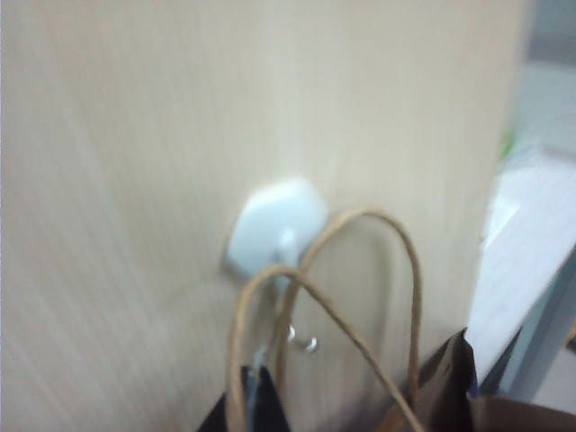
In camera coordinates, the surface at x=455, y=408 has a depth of 22cm.
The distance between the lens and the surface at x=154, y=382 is 11cm.
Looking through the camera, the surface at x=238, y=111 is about 9cm away.
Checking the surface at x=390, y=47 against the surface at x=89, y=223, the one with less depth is the surface at x=89, y=223.
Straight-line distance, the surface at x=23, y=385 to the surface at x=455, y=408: 21cm.
